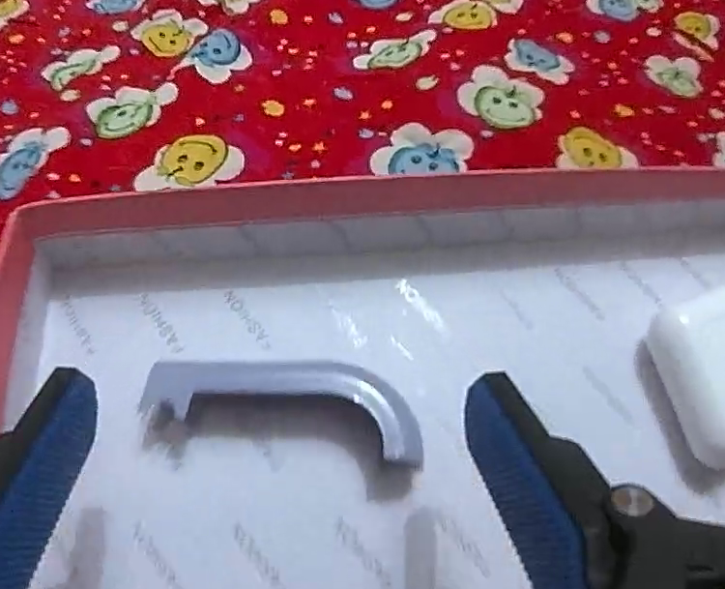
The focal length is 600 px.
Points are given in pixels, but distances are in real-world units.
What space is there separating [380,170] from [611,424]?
0.118 meters

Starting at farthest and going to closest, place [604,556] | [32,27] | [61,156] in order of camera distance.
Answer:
[32,27], [61,156], [604,556]

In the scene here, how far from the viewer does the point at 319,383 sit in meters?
0.148

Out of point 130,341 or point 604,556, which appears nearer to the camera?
point 604,556

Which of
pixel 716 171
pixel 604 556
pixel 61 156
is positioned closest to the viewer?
pixel 604 556

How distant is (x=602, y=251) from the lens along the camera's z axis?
194mm

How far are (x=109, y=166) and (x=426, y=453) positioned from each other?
0.494ft

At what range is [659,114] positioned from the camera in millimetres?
246

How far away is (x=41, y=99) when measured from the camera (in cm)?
22.8

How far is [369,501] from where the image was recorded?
0.498 ft

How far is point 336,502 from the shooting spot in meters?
0.151

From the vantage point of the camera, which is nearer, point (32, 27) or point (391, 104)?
point (391, 104)

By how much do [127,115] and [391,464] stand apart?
0.170 metres

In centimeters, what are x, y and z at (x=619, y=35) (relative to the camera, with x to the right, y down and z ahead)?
(15.3, -14.2, 29.5)

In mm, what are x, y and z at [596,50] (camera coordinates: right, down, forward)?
(130, -125, 281)

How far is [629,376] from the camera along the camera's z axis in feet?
0.572

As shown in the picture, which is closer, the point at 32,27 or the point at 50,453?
the point at 50,453

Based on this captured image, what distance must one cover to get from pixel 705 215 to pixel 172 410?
0.193 m

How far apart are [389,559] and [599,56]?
0.260 meters

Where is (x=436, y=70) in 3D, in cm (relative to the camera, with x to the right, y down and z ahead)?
(3.3, -9.4, 23.8)

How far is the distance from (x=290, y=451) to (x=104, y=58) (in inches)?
8.11

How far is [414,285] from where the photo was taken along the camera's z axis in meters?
0.183

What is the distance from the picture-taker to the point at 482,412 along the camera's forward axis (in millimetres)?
114
